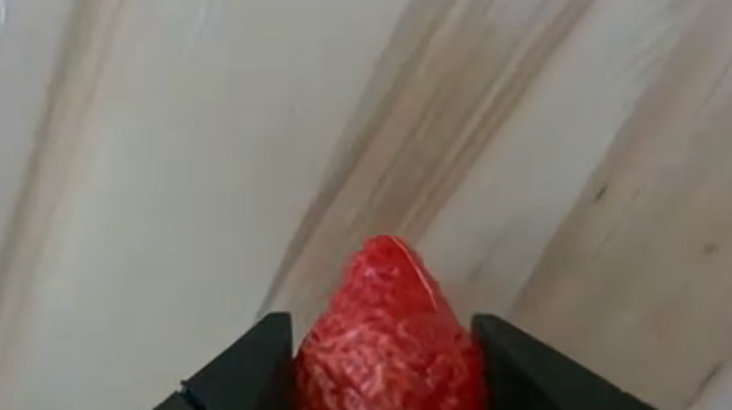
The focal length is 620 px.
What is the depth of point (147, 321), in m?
0.133
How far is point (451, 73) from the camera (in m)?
0.112
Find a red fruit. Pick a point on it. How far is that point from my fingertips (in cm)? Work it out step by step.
Where the fingertips would meet: at (379, 341), depth: about 11.0 cm
Red fruit: at (390, 382), depth: about 8.8 cm
Ahead = object depth - fingertip depth = 8.8 - 11.0 = -2.2 cm
Right of the fingertips: about 0.0 cm
Down from the fingertips: about 0.2 cm
Distance = sqrt(ahead^2 + right^2 + down^2) = sqrt((-2.2)^2 + 0.0^2 + 0.2^2) = 2.2 cm
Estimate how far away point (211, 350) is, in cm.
13.4
